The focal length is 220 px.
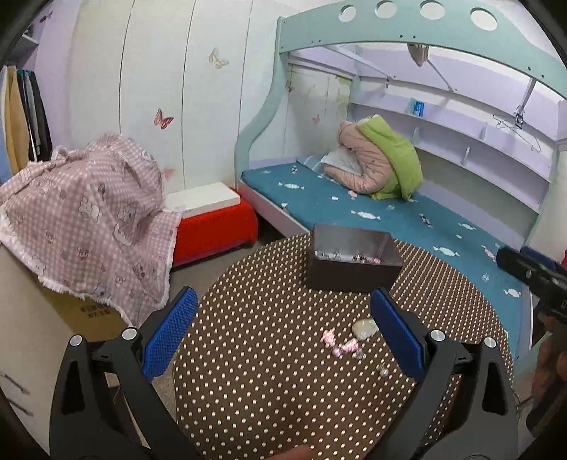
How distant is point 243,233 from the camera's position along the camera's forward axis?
1.391 m

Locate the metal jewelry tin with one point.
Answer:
(354, 258)

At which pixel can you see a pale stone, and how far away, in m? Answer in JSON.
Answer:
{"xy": [365, 327], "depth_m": 0.263}

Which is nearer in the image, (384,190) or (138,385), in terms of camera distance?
(138,385)

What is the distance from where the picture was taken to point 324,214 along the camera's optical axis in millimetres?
1123

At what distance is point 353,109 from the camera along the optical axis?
1.804 metres

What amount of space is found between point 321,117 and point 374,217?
3.556 ft

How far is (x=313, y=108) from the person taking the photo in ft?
5.323

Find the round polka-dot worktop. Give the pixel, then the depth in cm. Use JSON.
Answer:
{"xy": [269, 389], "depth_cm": 19.3}

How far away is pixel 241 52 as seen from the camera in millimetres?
1065

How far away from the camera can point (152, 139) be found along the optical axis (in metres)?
1.058

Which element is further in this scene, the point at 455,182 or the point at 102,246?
the point at 455,182

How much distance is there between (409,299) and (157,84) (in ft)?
4.817

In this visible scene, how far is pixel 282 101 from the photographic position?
143.7 cm

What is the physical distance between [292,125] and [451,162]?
130.9 cm

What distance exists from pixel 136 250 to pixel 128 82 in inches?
38.85

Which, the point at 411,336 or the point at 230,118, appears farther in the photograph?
the point at 230,118

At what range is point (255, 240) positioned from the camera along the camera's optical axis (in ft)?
4.900

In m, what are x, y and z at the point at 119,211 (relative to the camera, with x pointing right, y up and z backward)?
(-0.573, 0.058, -0.602)

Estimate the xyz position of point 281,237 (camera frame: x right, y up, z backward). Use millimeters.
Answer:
(-19, -72, -1615)
